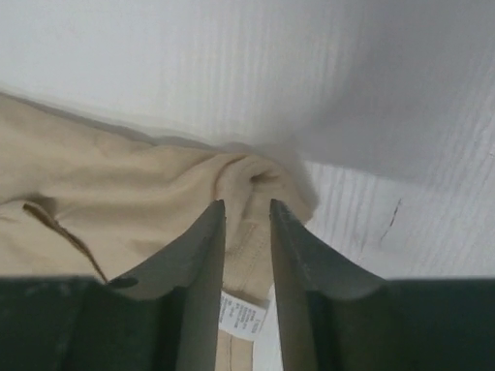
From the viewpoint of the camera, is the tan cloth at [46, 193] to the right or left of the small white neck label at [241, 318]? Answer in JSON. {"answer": "left"}
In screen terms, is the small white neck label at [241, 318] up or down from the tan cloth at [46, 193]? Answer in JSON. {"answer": "down"}
